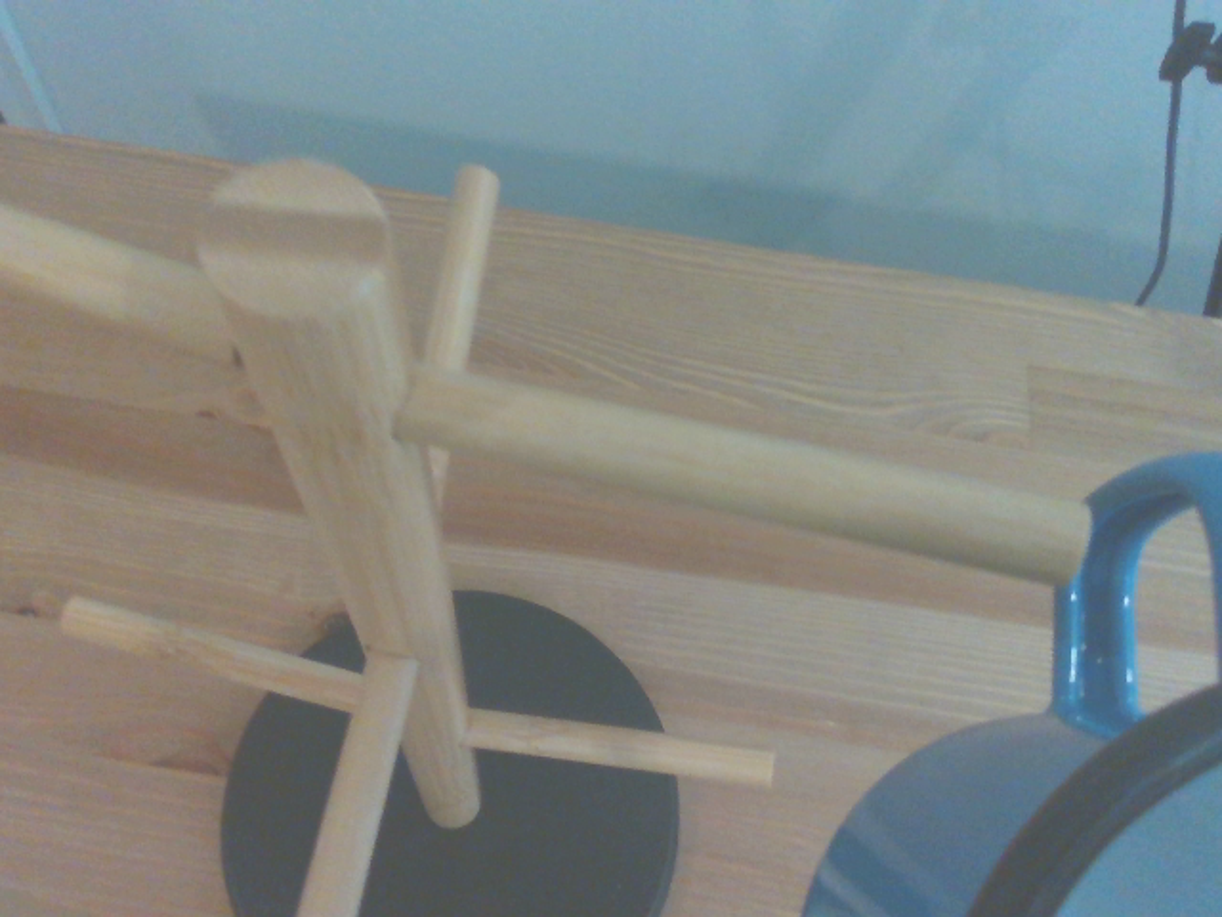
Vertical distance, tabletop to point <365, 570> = 9.9 inches
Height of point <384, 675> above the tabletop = 8.4 inches
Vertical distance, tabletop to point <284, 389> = 12.1 inches
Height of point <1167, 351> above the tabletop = 0.0 inches
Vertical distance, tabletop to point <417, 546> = 10.0 inches
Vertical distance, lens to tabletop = 16.7 inches
